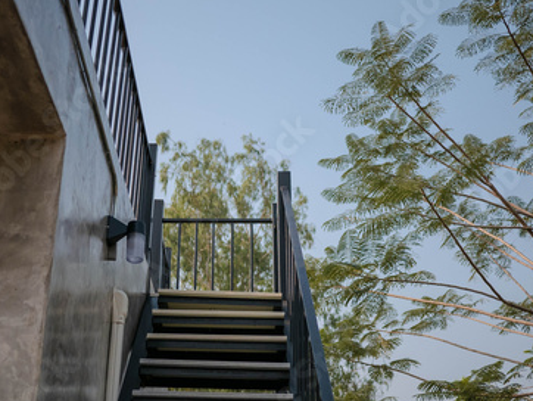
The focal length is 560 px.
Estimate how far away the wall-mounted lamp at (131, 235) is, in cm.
280.7
